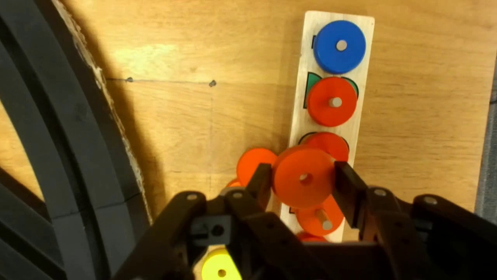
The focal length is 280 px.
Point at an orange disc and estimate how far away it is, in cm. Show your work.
Location: (303, 185)
Opposite edges: (302, 209), (304, 145)
Size in pixels = √((304 - 302)² + (209 - 145)²) = 64 px
Real size ≈ 3.6 cm
Depth = focal length · real size / size in pixels = 280 · 3.6 / 64 = 15.8 cm
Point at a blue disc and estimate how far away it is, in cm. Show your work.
Location: (337, 62)
Opposite edges: (314, 58), (364, 35)
Size in pixels = √((364 - 314)² + (58 - 35)²) = 55 px
Real size ≈ 3.8 cm
Depth = focal length · real size / size in pixels = 280 · 3.8 / 55 = 19.3 cm
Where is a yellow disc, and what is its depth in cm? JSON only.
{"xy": [221, 268], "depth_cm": 24.2}
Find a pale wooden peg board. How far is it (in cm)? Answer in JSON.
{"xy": [301, 125], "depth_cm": 22.5}
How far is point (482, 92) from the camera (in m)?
0.23
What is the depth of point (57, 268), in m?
0.24
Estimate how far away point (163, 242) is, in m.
0.09
